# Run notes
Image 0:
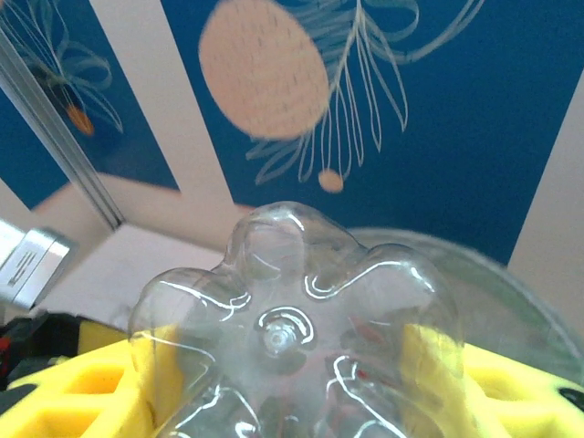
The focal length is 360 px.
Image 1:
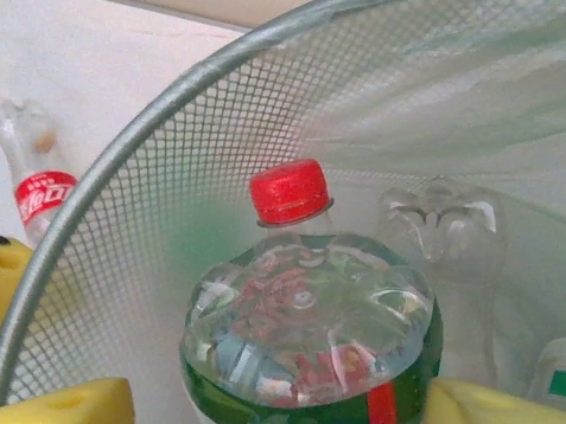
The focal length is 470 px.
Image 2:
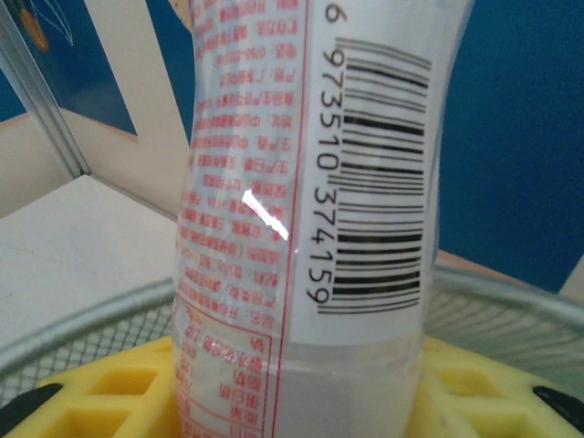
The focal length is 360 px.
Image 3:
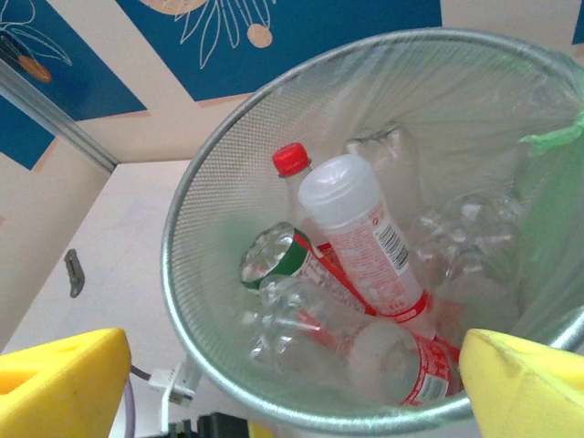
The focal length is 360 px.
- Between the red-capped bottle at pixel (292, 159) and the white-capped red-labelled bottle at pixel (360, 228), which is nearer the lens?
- the white-capped red-labelled bottle
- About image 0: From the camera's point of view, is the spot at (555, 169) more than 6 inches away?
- yes
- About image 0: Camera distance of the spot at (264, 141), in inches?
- approx. 19.0 inches
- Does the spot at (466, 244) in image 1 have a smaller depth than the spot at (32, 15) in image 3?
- yes
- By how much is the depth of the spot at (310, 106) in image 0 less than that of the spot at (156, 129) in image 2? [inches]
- 3.0 inches
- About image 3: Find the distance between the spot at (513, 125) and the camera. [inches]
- approx. 8.3 inches
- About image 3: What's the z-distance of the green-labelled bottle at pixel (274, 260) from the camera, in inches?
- approx. 10.4 inches
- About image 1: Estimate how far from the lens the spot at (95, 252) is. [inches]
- approx. 5.9 inches
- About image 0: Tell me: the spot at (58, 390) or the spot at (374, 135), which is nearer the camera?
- the spot at (58, 390)
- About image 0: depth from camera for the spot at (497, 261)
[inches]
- approx. 17.3 inches
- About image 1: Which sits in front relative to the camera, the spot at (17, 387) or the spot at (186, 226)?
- the spot at (17, 387)
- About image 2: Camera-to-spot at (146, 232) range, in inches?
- approx. 22.2 inches
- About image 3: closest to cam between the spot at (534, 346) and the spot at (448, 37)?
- the spot at (534, 346)
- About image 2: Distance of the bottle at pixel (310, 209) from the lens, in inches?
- approx. 2.1 inches
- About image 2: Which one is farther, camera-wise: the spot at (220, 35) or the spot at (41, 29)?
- the spot at (41, 29)
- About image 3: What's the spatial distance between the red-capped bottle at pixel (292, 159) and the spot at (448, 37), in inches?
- approx. 5.6 inches
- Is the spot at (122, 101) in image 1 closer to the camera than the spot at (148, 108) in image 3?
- yes
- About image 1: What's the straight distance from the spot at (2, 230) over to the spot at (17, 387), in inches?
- approx. 17.7 inches
